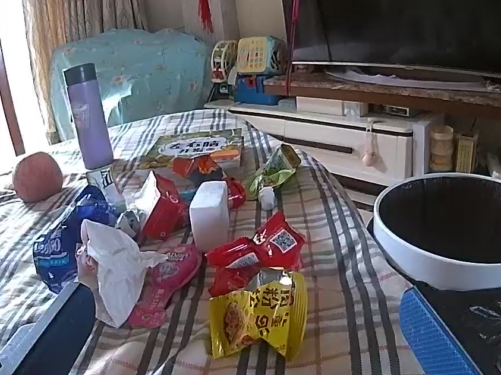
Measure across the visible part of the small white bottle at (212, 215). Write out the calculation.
Real size: about 3.9 cm
Opposite edges: (189, 217), (229, 215)
Apparent size = sqrt((229 - 189)^2 + (217 - 215)^2) = 40 px
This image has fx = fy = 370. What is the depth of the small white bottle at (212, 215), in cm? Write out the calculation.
Depth = focal length * real size / apparent size = 370 * 3.9 / 40 = 36.1 cm
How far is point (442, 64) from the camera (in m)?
1.185
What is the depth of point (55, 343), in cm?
7.9
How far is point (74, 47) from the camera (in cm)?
208.5
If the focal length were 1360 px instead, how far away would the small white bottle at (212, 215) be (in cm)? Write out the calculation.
Depth = focal length * real size / apparent size = 1360 * 3.9 / 40 = 132.6 cm
